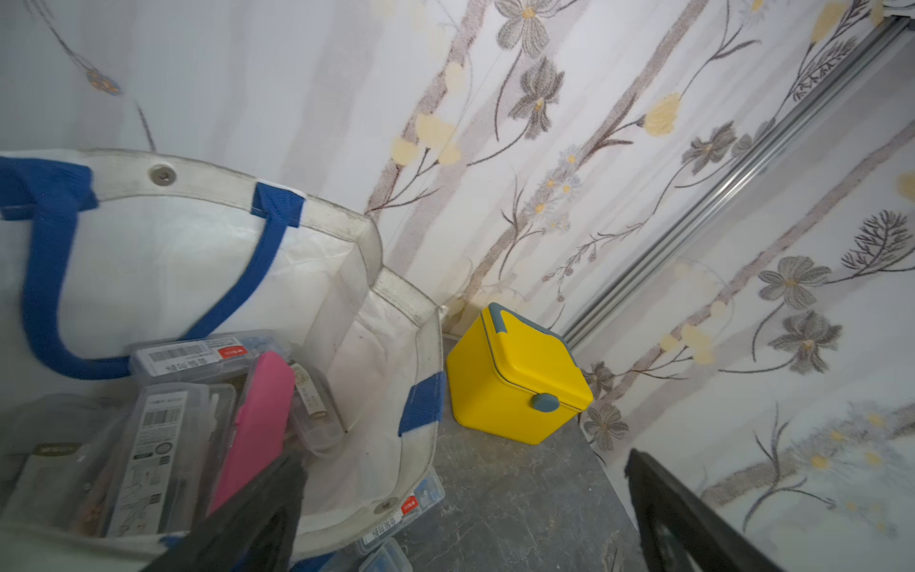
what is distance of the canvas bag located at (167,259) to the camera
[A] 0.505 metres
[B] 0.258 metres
[B]
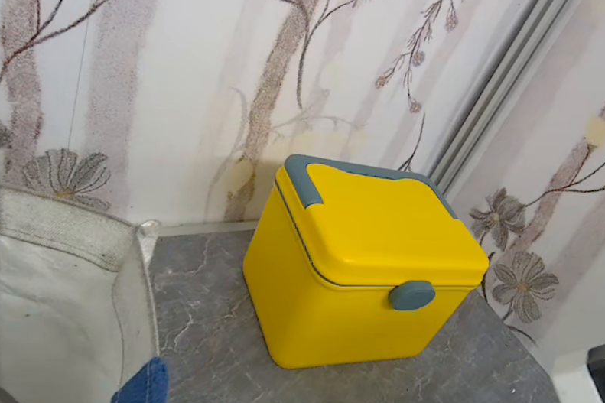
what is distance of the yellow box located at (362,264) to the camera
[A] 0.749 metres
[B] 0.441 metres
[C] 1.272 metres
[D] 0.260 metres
[B]
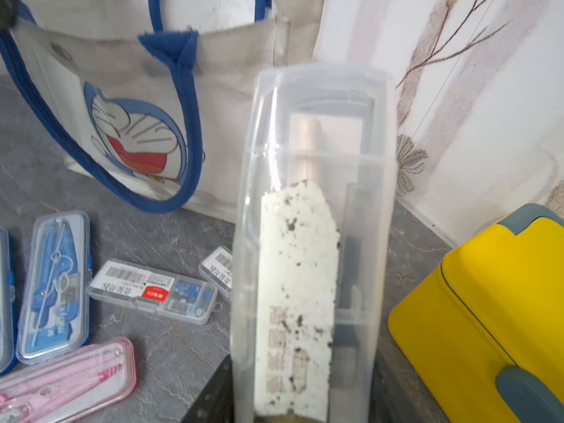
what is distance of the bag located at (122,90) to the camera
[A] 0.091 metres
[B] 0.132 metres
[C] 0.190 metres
[C]
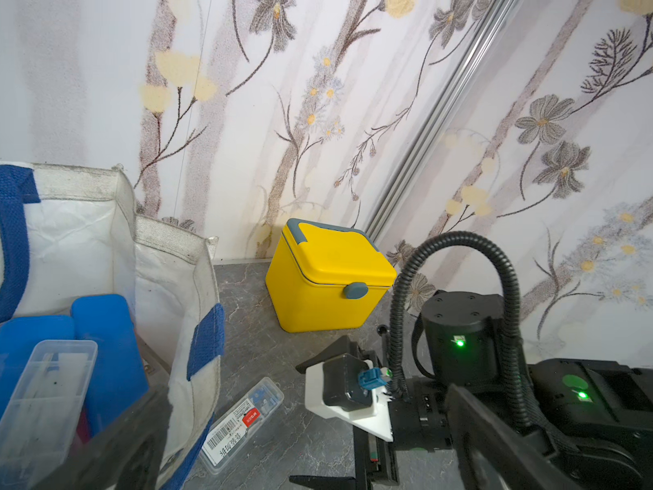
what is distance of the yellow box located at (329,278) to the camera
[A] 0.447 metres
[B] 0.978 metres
[A]
